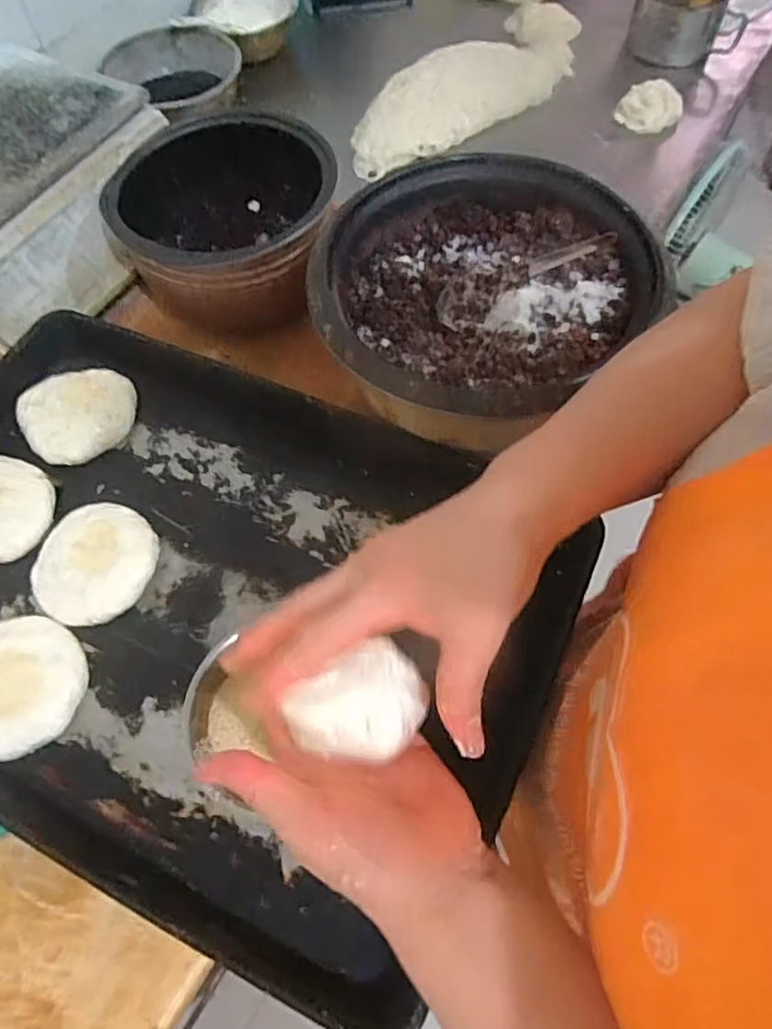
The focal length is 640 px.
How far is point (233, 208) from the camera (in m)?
0.652
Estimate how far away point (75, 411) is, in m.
0.658
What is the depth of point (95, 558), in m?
0.577
